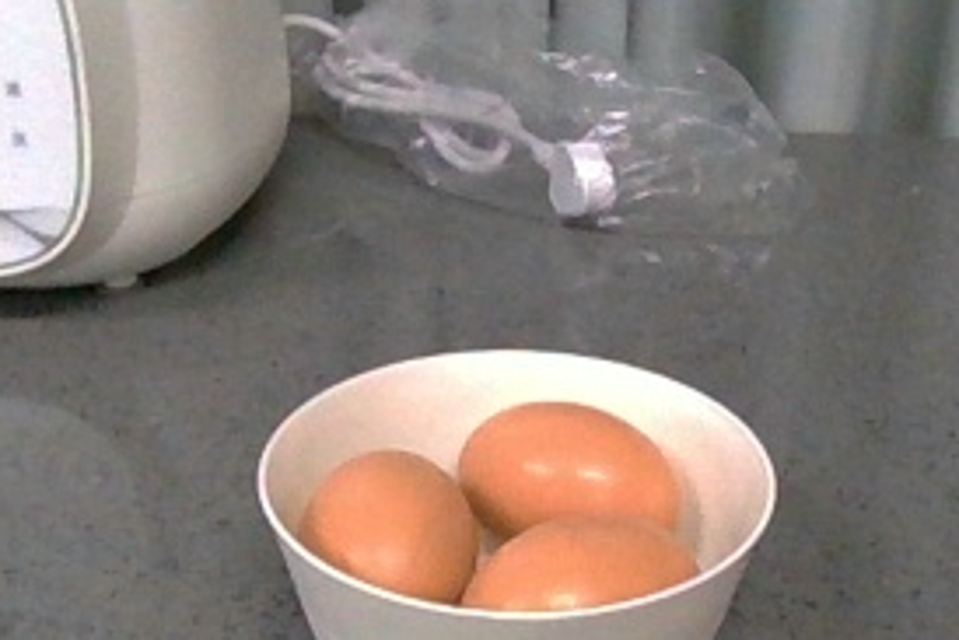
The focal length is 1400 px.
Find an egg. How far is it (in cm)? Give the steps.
Position in the image: (568, 561)
Opposite edges: (481, 563), (694, 563)
Apparent size = 694 - 481 = 213 px
Physical size: about 4.7 cm
Distance from the camera = focal length * physical size / apparent size = 1400 * 4.7 / 213 = 30.9 cm
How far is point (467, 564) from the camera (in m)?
0.32
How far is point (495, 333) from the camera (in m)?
0.50
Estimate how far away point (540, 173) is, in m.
0.61
